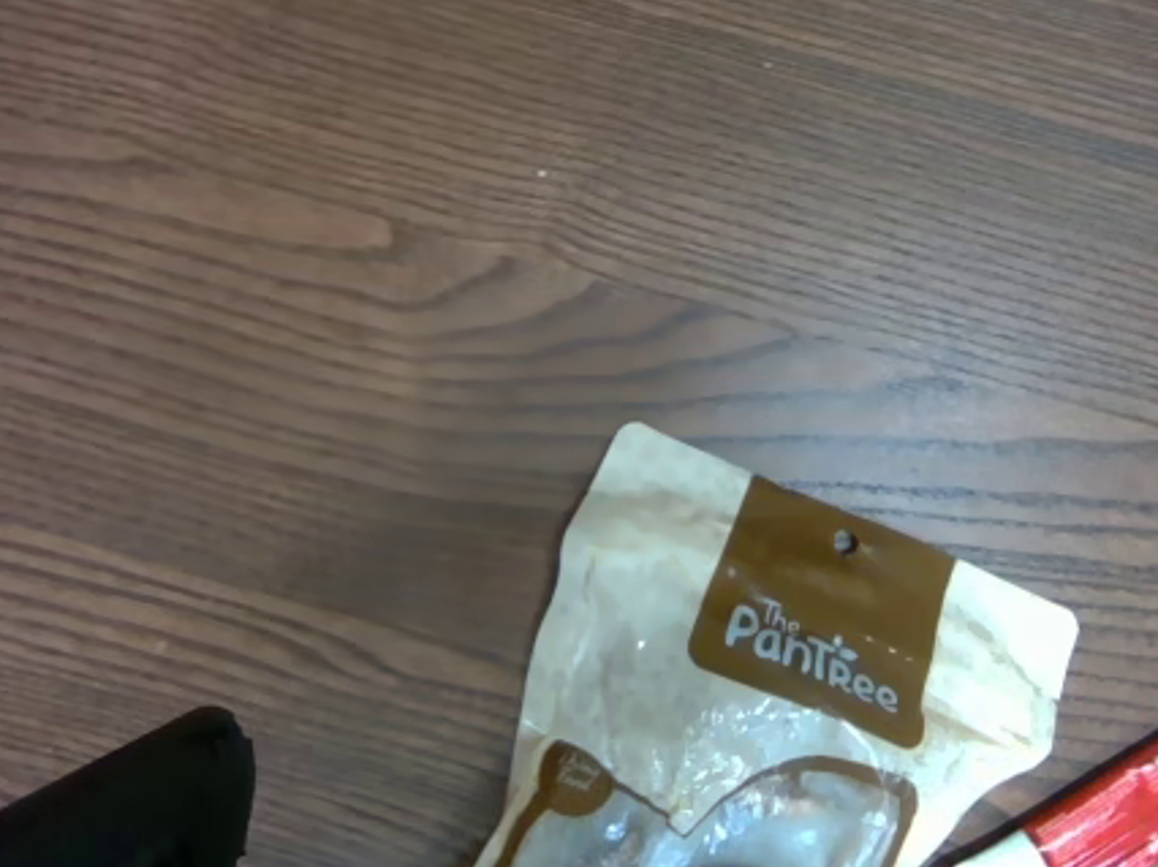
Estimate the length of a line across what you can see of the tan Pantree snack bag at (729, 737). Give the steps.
Actual size ≈ 13.6 cm
Edge pixels: (528, 674), (963, 812)
Size in pixels = sqrt((963 - 528)^2 + (812 - 674)^2) = 456 px
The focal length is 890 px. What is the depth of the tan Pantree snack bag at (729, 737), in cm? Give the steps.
Depth = focal length * actual size / size in pixels = 890 * 13.6 / 456 = 26.5 cm
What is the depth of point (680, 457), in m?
0.279
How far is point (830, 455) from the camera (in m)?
0.282
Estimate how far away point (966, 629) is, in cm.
27.0
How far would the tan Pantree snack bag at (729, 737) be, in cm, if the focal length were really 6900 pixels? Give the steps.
Depth = focal length * actual size / size in pixels = 6900 * 13.6 / 456 = 205.8 cm
